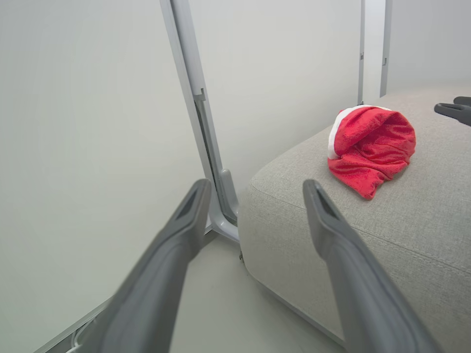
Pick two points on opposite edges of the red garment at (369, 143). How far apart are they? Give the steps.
Real span ≈ 13.0 cm
Opposite edges: (342, 182), (393, 111)
Span in pixels = √((393 − 342)² + (182 − 111)²) = 87 px
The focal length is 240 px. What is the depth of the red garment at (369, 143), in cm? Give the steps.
Distance = focal length × real span / span in pixels = 240 × 13.0 / 87 = 35.9 cm
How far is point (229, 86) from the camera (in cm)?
73.3
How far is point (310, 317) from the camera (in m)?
0.444
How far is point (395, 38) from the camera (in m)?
1.054
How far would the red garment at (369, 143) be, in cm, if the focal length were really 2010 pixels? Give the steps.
Distance = focal length × real span / span in pixels = 2010 × 13.0 / 87 = 300.3 cm
